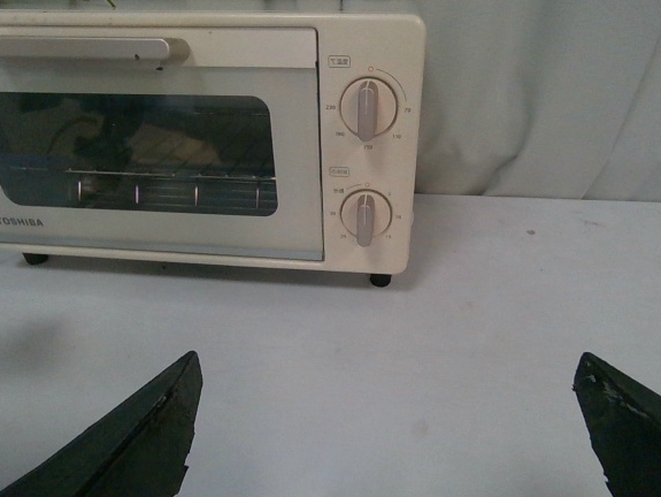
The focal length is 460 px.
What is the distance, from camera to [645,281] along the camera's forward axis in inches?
15.34

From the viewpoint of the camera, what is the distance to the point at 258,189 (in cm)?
32.7

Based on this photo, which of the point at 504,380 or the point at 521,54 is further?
the point at 521,54

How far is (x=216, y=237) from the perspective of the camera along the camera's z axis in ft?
1.154

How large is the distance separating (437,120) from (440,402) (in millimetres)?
313

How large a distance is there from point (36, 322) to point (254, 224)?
179 mm

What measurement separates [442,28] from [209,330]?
350 mm

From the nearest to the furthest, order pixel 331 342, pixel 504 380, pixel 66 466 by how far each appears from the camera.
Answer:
pixel 66 466 < pixel 504 380 < pixel 331 342

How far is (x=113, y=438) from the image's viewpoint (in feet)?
0.234

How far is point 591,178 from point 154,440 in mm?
549

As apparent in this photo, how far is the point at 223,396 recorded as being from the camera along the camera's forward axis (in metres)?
0.281

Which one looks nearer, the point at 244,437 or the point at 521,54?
the point at 244,437

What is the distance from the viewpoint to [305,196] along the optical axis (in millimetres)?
323

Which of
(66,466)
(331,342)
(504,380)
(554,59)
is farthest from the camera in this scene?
(554,59)

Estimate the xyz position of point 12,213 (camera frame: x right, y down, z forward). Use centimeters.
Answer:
(-25.2, -2.8, 36.7)

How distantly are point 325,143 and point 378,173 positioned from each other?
0.040 meters

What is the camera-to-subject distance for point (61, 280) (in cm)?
38.9

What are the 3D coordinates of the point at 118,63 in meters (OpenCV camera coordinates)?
(-0.130, -0.113, 0.285)

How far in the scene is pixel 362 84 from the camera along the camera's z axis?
0.274 metres

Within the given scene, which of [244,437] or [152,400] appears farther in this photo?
[244,437]

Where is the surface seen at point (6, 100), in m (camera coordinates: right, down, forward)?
(-0.221, -0.101, 0.318)

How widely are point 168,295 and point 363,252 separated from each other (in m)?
0.162

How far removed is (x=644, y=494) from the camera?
7.7 centimetres
